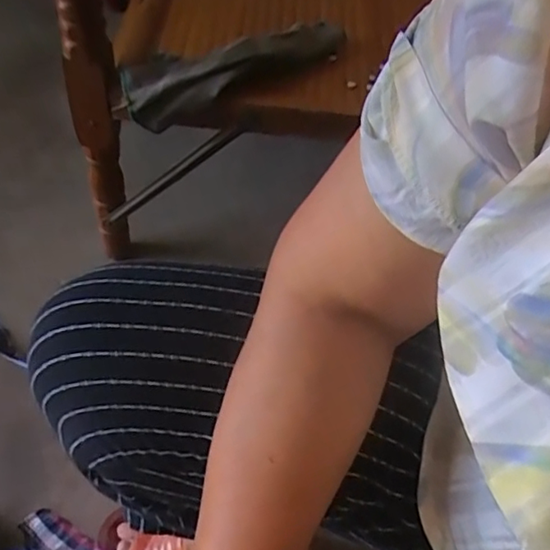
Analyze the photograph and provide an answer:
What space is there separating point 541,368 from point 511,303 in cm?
2.4

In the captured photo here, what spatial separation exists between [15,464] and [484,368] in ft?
2.195

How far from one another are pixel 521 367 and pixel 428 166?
0.281 ft

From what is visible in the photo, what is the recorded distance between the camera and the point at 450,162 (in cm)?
22.3

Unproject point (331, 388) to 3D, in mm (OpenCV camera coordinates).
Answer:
(28, 57, 294)

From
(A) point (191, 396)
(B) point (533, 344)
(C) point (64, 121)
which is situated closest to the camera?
(B) point (533, 344)

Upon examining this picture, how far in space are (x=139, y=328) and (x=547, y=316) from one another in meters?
0.234

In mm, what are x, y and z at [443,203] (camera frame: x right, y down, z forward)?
(67, -28, 231)

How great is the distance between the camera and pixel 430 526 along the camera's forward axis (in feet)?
1.165

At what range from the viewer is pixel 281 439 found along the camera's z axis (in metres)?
0.287

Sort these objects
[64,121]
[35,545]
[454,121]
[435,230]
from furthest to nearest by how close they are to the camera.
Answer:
[64,121] > [35,545] > [435,230] > [454,121]

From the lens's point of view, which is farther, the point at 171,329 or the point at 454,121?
the point at 171,329

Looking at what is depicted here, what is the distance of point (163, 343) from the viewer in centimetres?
34.4

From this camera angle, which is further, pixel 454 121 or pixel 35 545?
pixel 35 545

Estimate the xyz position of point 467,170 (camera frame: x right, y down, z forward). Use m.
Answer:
(0.073, -0.040, 0.221)

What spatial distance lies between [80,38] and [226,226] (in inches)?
15.65

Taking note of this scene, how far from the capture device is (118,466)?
0.353 metres

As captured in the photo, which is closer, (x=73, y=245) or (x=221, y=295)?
(x=221, y=295)

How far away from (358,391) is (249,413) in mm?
58

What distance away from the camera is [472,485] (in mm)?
328

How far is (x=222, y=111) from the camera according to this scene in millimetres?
682

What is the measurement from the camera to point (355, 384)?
0.996 feet

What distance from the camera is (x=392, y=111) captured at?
23.8 centimetres
